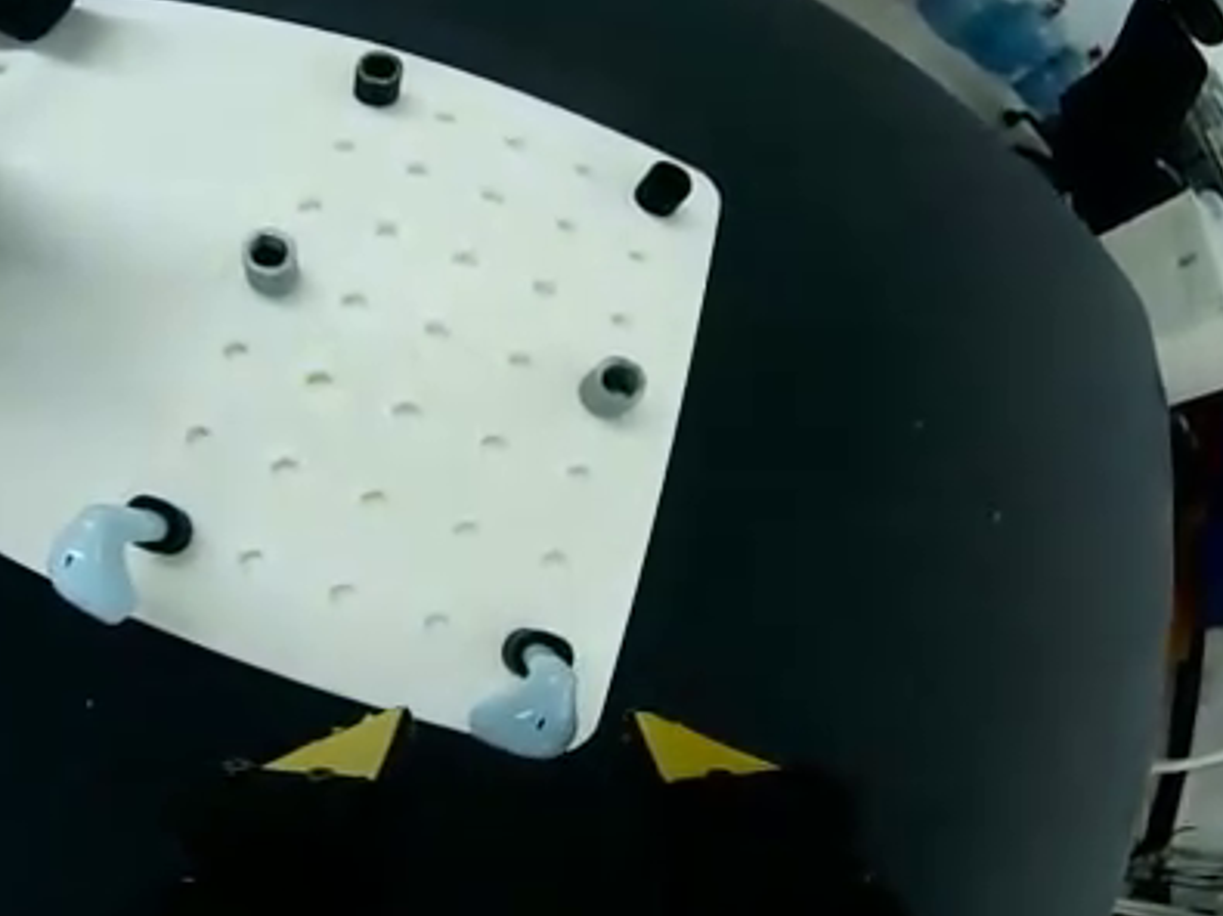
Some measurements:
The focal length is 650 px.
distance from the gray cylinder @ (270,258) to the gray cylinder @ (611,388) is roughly 8.1 centimeters
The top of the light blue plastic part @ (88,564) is 4.4 centimeters above the table.
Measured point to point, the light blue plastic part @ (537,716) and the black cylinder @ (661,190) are 13.0 centimeters apart.
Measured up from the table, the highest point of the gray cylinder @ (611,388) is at 2.1 centimeters.
